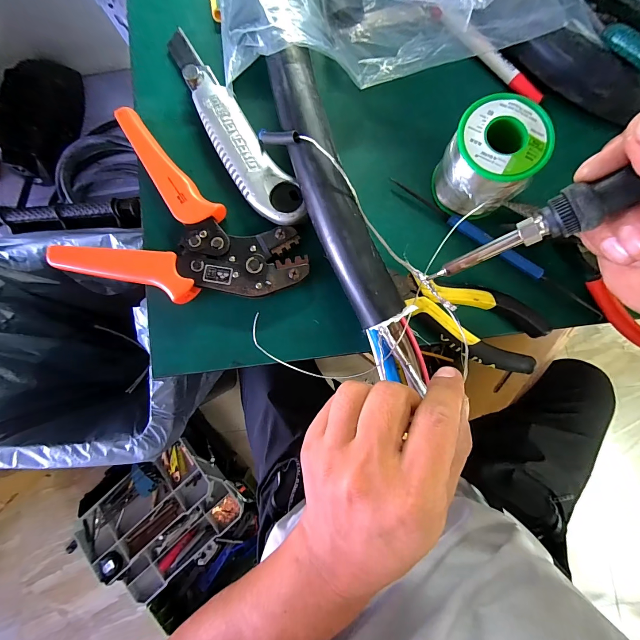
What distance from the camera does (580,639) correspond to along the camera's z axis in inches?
9.60

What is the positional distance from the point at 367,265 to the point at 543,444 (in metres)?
0.44

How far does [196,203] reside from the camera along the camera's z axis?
0.24 m

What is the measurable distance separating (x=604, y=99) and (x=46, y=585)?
1.62m

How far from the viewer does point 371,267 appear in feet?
0.66

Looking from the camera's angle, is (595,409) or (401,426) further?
(595,409)

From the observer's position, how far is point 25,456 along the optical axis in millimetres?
549

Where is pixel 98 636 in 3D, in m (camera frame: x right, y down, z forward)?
(-0.699, 0.996, 1.029)

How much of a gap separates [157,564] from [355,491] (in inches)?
40.88

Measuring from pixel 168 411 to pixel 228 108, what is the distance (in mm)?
467

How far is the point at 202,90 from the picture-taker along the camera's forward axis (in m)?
0.25

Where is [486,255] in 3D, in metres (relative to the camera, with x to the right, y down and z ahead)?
(0.091, -0.035, 0.178)

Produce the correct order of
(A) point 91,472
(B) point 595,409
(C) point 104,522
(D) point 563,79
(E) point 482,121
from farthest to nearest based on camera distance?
(A) point 91,472 → (C) point 104,522 → (B) point 595,409 → (D) point 563,79 → (E) point 482,121

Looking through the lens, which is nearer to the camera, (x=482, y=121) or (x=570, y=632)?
(x=482, y=121)

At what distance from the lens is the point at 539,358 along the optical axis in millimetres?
587

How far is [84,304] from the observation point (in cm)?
78.4

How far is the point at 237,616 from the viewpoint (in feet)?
0.65

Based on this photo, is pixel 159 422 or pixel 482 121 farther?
pixel 159 422

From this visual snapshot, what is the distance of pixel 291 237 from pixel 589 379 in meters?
0.56

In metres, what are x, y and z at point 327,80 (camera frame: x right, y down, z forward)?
(0.006, -0.197, 0.268)

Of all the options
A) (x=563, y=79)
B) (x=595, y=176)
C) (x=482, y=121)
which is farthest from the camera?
(x=563, y=79)

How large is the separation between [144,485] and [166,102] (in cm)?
92.1

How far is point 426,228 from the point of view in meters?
0.24
